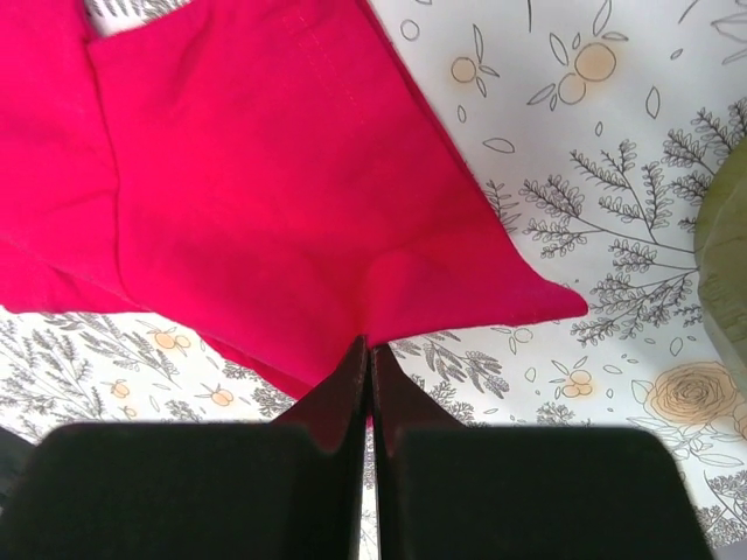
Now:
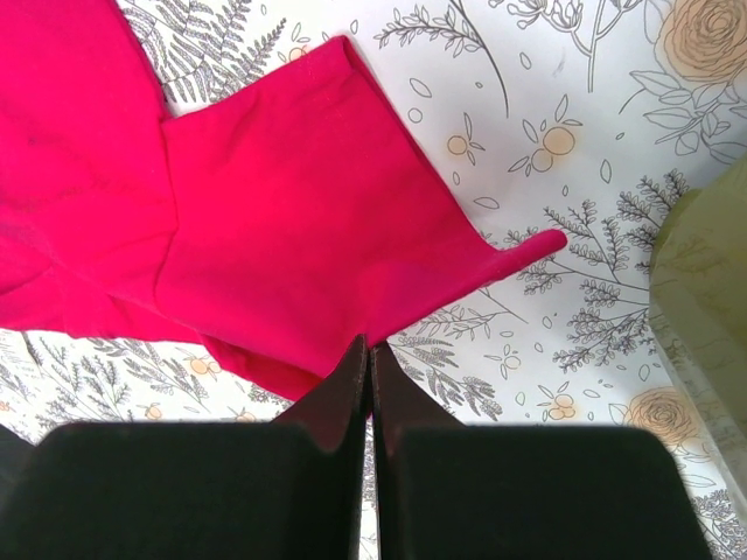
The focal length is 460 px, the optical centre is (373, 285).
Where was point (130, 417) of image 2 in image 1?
[95, 394]
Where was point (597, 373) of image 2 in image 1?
[620, 347]
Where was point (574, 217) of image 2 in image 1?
[608, 163]
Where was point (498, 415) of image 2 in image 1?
[505, 393]
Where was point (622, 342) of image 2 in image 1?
[654, 312]
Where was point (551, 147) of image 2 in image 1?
[585, 71]
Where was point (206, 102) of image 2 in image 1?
[140, 15]
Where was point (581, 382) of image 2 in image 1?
[602, 356]
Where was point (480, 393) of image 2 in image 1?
[484, 369]
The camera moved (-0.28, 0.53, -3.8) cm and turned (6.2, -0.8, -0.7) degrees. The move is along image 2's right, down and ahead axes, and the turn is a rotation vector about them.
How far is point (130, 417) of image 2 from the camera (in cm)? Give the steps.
In image 1: (95, 394)
Lens distortion: small
Corrected for the turn = (95, 394) rotated by (-6.2, 0.8, 0.7) degrees = (93, 443)
Disparity in x = 93 - 130 = -37 px
Pixels from centre = 93 - 373 = -280 px
Depth = (focal length * move right - pixels from centre * move ahead) / disparity = (460 * (-0.28) - (-280) * (-3.8)) / (-37) = (-128.8 - 1064) / (-37) = -1192.8 / (-37) = 32.2 cm
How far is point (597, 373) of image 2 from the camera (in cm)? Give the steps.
In image 1: (620, 347)
Lens distortion: small
Corrected for the turn = (620, 347) rotated by (-6.2, 0.8, 0.7) degrees = (633, 403)
Disparity in x = 633 - 597 = 36 px
Pixels from centre = 633 - 373 = 260 px
Depth = (focal length * move right - pixels from centre * move ahead) / disparity = (460 * (-0.28) - 260 * (-3.8)) / 36 = (-128.8 - (-988)) / 36 = 859.2 / 36 = 23.9 cm
